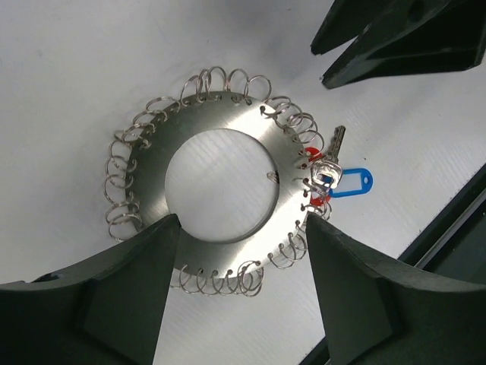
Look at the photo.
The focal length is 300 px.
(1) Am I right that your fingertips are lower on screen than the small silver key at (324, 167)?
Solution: yes
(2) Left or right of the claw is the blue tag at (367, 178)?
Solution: right
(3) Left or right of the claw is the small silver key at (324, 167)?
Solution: right
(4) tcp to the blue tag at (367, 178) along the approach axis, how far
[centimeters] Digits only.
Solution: 8.5
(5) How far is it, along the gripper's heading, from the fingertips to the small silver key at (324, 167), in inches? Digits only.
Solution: 3.3
